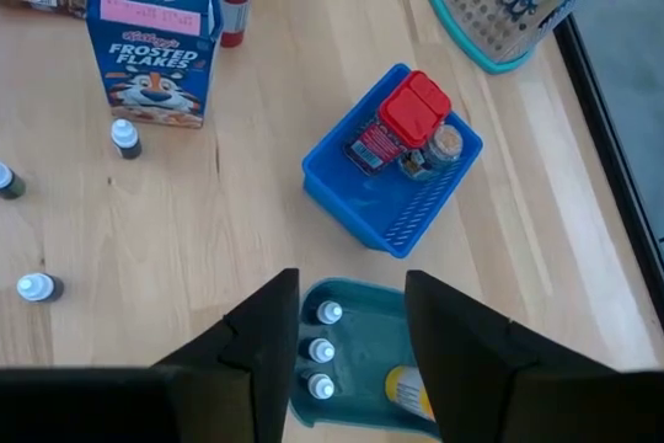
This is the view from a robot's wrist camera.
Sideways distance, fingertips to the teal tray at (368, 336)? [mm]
33 millimeters to the right

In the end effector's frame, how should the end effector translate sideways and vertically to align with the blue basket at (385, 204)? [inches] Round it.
2 inches to the right / 3 inches down

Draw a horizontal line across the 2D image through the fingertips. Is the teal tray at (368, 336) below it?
yes

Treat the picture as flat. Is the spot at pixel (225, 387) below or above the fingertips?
below

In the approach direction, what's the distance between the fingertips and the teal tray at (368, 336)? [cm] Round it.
20 centimeters

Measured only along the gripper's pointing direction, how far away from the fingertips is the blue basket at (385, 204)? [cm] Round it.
28 centimeters

